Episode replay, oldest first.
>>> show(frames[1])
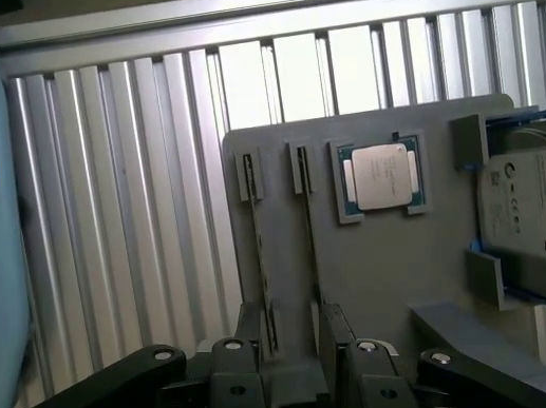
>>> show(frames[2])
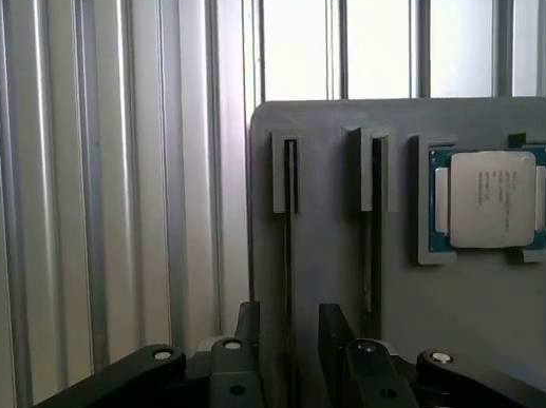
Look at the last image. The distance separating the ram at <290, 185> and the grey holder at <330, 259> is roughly 1.9 in.
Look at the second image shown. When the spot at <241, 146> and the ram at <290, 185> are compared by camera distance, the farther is the spot at <241, 146>.
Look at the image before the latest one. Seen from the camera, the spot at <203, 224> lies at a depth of 11.9 in.
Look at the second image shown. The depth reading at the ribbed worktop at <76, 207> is 7.8 in.
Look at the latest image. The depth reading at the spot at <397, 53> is 7.8 in.
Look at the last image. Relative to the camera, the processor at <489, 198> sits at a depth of 7.2 in.
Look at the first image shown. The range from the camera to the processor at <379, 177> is 11.1 in.
